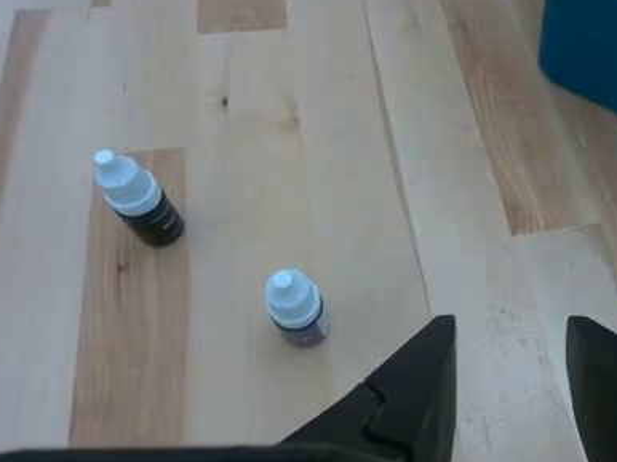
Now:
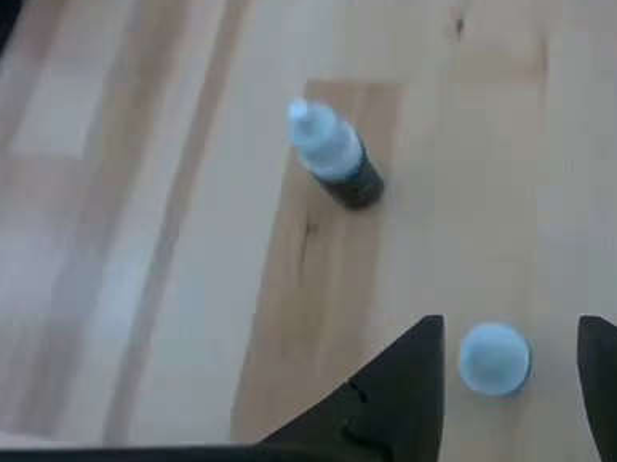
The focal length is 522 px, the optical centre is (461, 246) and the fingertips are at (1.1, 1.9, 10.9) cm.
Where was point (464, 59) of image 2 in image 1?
[233, 125]
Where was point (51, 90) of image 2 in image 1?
out of view
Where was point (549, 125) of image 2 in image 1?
[308, 161]
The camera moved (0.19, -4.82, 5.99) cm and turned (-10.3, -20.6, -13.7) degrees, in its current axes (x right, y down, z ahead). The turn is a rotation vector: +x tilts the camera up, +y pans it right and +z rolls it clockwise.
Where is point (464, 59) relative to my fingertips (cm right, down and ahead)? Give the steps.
Same point in image 1: (233, 125)
Lens distortion: small
Without the rotation = (233, 125) rotated by (10.3, 20.6, 13.7) degrees = (470, 5)
Parallax in y = 5 − 59 = -54 px
Pixels from centre = 5 − 246 = -241 px
Depth = (focal length × move down − pixels from centre × move ahead) ÷ parallax = (522 × (-4.82) − (-241) × 5.99) ÷ (-54) = (-2516.04 − (-1443.59)) ÷ (-54) = -1072.45 ÷ (-54) = 19.9 cm
Right of the camera = (x − centre x) × depth ÷ focal length = (464 − 461) × 19.9 ÷ 522 = 0.1 cm
Down from the camera = (y − centre y) × depth ÷ focal length = (59 − 246) × 19.9 ÷ 522 = -7.1 cm
Offset = (right, down, depth) − fingertips = (0.1, -7.1, 19.9) − (1.1, 1.9, 10.9) = (-1.0, -9.0, 9.0) cm
Between the fingers? no
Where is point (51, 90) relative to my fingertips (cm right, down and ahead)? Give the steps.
Same point in image 1: out of view, so can't triangulate
Depth by eye ≈ 21.4 cm
Right of the camera ≈ -17.0 cm
Down from the camera ≈ -6.5 cm
Offset = (right, down, depth) − fingertips = (-17.0, -6.5, 21.4) − (1.1, 1.9, 10.9) = (-18.1, -8.4, 10.5) cm
Between the fingers? no
